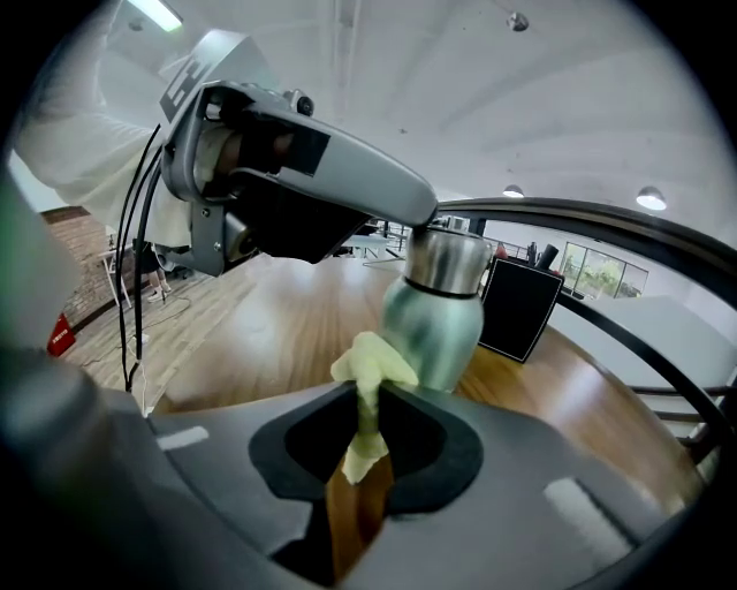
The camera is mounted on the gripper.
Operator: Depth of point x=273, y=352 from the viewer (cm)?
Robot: 17.6 cm.
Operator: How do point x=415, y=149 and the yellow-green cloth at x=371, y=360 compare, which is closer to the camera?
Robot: The yellow-green cloth at x=371, y=360.
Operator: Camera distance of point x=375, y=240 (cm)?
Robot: 139.9 cm.
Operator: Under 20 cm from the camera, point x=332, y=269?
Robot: No.
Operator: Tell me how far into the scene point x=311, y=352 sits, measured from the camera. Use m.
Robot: 0.185 m.
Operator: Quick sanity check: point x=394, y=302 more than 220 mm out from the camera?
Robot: No.
